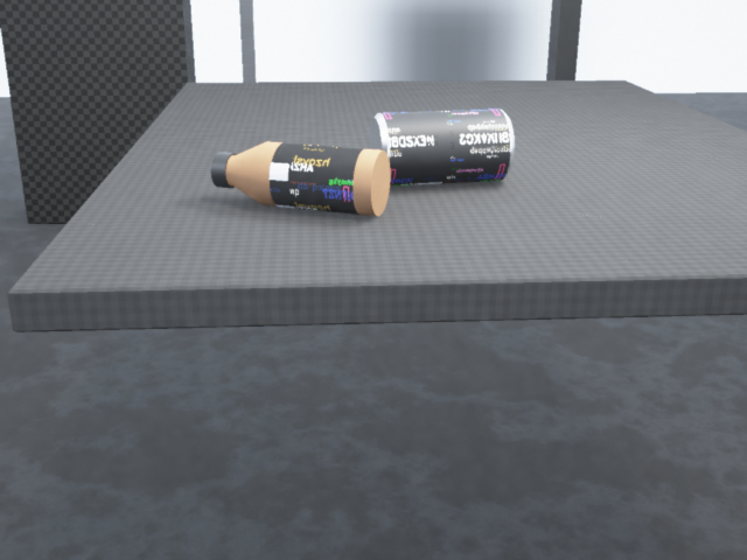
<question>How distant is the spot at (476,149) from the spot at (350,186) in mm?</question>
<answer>~149 mm.</answer>
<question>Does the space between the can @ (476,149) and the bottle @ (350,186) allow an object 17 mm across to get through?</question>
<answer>Yes.</answer>
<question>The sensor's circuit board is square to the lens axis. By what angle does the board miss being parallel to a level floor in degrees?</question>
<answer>~69°.</answer>
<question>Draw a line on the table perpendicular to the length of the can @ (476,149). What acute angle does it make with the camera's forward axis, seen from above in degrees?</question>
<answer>~12°.</answer>
